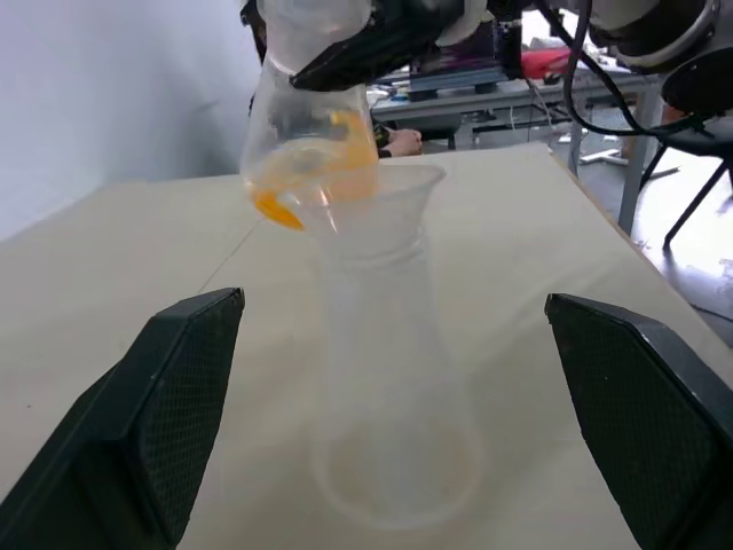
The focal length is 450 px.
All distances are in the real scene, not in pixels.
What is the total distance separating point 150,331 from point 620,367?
0.077m

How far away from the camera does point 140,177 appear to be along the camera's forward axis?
2.848ft

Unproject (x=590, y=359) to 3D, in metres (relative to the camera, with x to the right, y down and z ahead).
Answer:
(0.042, 0.015, 0.084)

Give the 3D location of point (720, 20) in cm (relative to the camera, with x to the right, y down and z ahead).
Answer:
(22.0, -15.9, 27.5)

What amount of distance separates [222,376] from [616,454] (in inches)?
2.82

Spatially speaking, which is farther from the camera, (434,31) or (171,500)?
(434,31)

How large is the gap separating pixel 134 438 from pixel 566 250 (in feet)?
1.325

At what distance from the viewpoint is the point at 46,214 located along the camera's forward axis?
0.705 metres

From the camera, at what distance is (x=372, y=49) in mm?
204

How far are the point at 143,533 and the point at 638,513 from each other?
0.242 feet

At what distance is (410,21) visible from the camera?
0.203 metres

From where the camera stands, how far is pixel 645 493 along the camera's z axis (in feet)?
0.222

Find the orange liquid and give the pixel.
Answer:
(315, 183)

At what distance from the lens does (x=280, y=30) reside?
0.695ft

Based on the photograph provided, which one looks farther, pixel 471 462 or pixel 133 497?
pixel 471 462

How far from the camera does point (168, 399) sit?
2.54 inches

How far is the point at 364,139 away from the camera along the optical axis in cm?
24.9

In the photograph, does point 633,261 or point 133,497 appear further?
point 633,261
